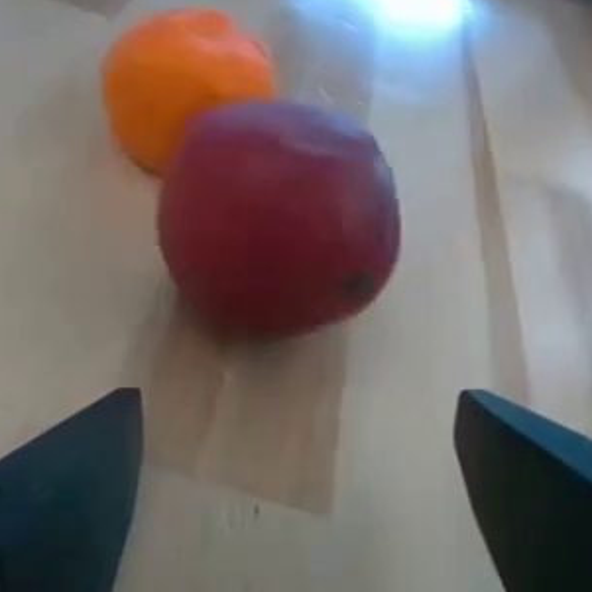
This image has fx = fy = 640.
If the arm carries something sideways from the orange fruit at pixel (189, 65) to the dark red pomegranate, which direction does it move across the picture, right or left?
Right.
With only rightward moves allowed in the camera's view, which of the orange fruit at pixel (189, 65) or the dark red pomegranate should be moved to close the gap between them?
The orange fruit.
